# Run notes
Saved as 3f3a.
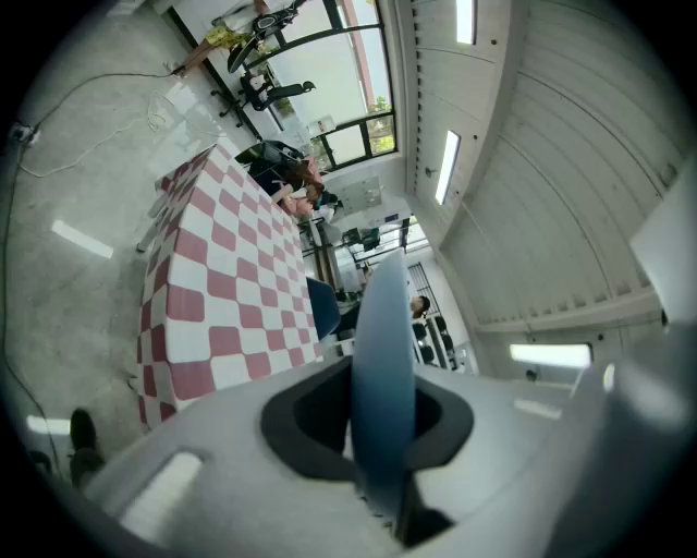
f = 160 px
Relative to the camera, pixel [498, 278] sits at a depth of 2.12 meters.
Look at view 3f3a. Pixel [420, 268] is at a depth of 6.98 meters.
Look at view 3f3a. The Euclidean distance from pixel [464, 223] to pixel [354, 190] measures 2.39 meters.
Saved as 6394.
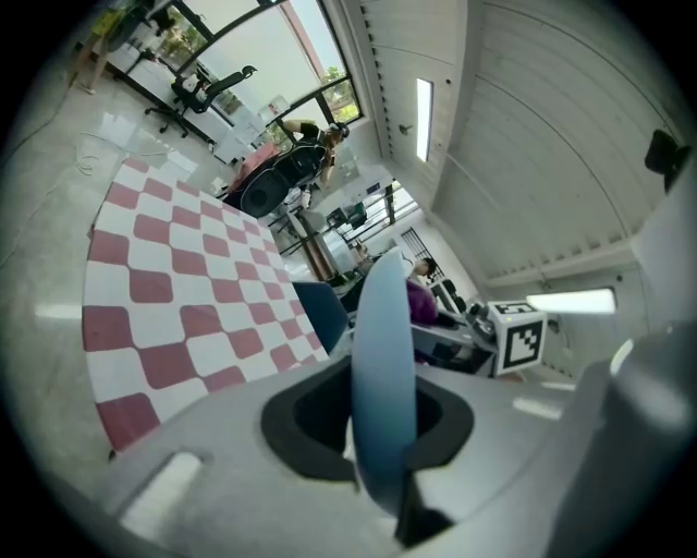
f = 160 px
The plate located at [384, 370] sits 0.08 meters from the camera.
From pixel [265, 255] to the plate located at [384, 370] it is 0.63 meters.
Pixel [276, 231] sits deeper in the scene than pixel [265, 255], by 1.95 meters.
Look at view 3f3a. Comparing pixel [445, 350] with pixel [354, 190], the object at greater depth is pixel [354, 190].
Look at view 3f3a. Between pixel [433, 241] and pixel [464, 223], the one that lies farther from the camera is pixel [433, 241].
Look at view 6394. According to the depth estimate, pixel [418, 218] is 6.29 meters from the camera.
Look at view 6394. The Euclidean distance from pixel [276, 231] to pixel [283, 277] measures 2.30 meters.
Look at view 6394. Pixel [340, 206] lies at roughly 4.28 meters from the camera.
